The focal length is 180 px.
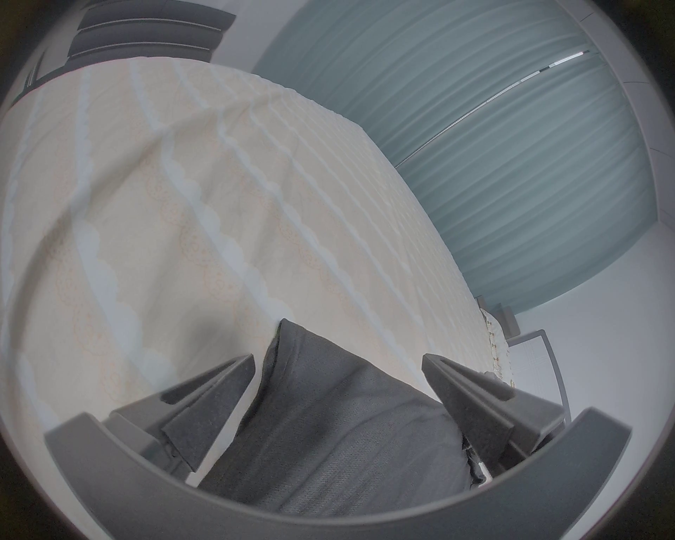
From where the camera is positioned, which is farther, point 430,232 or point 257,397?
point 430,232

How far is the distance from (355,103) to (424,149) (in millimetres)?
595

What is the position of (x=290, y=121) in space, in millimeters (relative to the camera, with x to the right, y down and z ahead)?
(-86, -276, 273)

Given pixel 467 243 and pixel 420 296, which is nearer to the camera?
pixel 420 296

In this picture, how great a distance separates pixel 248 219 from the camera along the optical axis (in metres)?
0.133

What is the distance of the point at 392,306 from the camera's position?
0.225 m

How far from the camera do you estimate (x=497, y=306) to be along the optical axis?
128.9cm

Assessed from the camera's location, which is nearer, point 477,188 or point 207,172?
point 207,172

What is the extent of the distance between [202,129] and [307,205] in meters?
0.141

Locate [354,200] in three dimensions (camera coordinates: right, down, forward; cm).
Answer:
(2.9, -11.5, 28.8)

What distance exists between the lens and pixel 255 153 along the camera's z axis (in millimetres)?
171

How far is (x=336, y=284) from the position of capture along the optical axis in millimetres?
171

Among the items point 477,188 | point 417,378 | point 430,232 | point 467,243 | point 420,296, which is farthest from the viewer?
point 467,243

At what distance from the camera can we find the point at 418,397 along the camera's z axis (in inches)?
6.66

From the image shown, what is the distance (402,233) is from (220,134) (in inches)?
14.79

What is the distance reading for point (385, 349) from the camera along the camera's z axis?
0.179 m

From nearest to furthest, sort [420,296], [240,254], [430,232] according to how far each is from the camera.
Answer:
[240,254], [420,296], [430,232]

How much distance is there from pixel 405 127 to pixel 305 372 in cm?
143.8

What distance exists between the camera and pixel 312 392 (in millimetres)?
101

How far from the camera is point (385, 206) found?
0.394 metres

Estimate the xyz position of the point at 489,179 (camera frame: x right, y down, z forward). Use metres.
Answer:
(1.030, -0.611, 0.927)

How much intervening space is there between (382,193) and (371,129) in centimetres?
103.5

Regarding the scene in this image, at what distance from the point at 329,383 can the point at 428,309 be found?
0.268 m
